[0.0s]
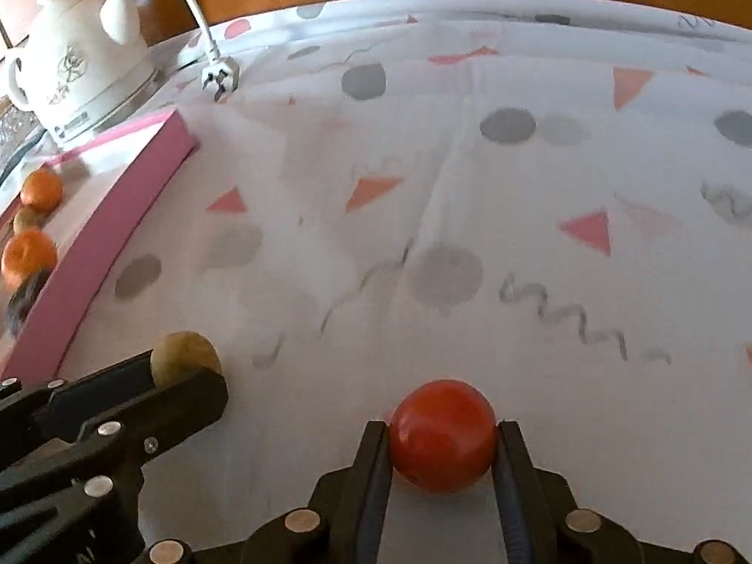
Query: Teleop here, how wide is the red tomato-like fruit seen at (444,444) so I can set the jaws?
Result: 2.7 cm.
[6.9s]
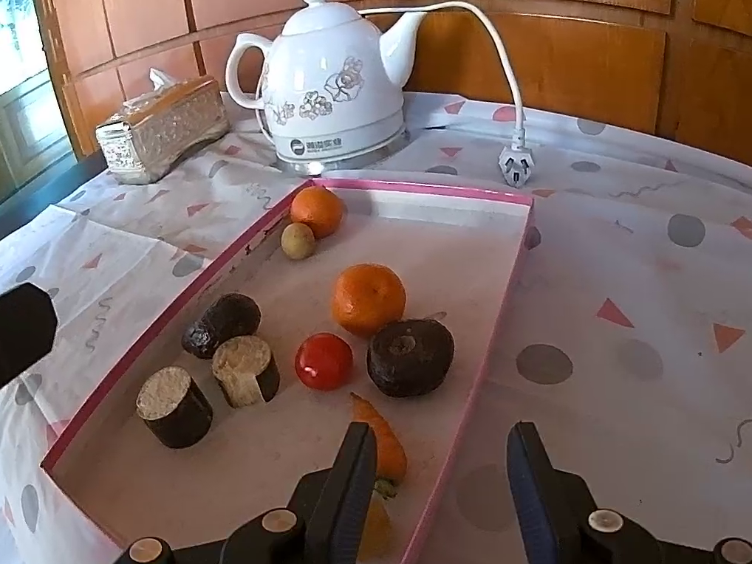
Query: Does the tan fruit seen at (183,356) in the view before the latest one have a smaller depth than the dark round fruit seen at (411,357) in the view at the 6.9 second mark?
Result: Yep.
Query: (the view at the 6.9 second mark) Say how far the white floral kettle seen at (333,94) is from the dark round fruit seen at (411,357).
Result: 29.4 cm.
